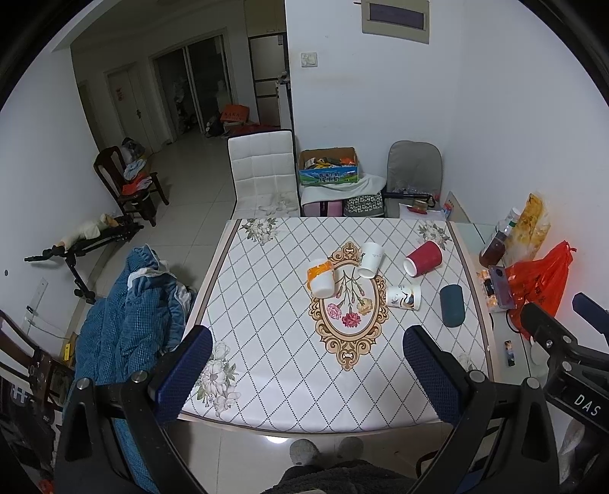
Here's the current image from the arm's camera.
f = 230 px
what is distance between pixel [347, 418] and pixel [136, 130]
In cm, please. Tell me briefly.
Going straight from pixel [347, 418] to pixel [136, 130] covers 458.0 centimetres.
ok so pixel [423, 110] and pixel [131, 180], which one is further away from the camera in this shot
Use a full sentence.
In this photo, of pixel [423, 110] and pixel [131, 180], the more distant one is pixel [131, 180].
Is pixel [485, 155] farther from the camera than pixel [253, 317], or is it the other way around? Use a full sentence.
Depth comparison of pixel [485, 155] and pixel [253, 317]: the farther is pixel [485, 155].
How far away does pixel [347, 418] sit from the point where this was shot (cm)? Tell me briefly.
The picture puts pixel [347, 418] at a depth of 38.2 centimetres.
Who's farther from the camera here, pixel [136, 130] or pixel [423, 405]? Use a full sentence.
Of pixel [136, 130] and pixel [423, 405], the one with the larger depth is pixel [136, 130].
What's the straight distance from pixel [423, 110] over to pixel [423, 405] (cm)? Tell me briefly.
The distance separating pixel [423, 110] and pixel [423, 405] is roughly 133.0 centimetres.
